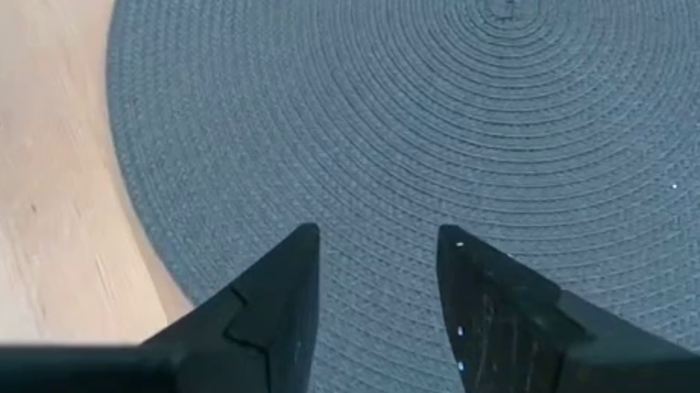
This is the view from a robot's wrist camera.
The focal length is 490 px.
From the round grey mat seen at (x=518, y=82), how far is the spot at pixel (x=93, y=220) (millimeters)? Tell me briefly. Straight line: 189 mm.
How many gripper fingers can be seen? There are two gripper fingers.
Please determine how far apart the spot at pixel (x=436, y=69) and the spot at pixel (x=137, y=122) are. (in millimeters) Tell me briefly. Around 134 mm, point to point.
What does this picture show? A robot gripper's two black fingers are held open over a round, grey-blue woven mat on a light wooden surface.
